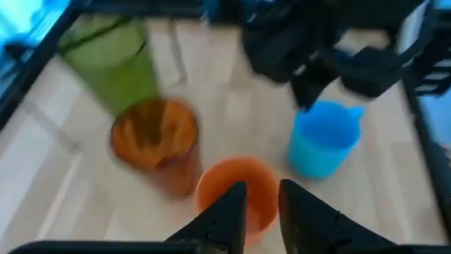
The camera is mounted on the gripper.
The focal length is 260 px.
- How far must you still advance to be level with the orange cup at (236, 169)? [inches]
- That'd be 6 inches.
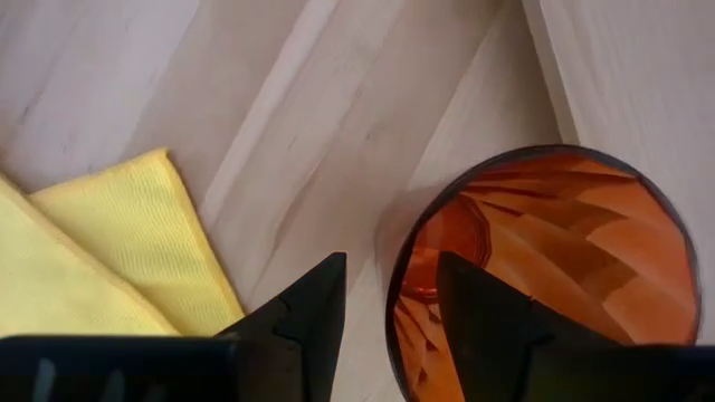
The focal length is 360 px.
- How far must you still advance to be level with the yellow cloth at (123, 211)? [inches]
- That'd be 3 inches.
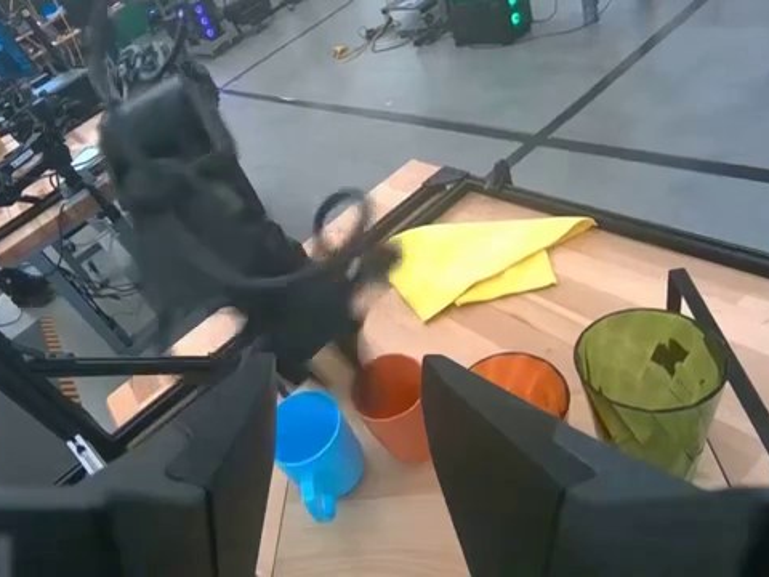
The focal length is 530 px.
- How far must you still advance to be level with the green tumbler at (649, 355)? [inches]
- That'd be 10 inches.
